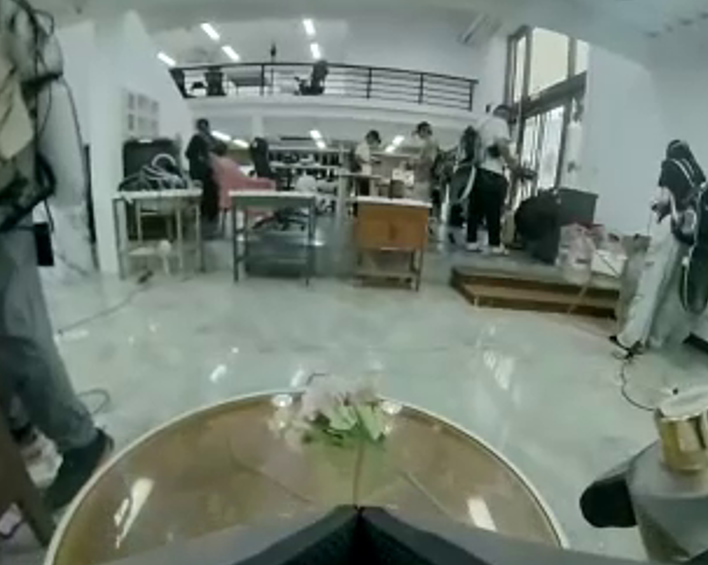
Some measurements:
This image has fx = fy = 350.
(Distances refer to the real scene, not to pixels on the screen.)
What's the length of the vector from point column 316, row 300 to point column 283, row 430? 2.11 metres
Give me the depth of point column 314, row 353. 1.70 metres
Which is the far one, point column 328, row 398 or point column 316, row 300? point column 316, row 300
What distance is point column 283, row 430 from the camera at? 0.44 metres
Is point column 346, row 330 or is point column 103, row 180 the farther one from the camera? point column 103, row 180
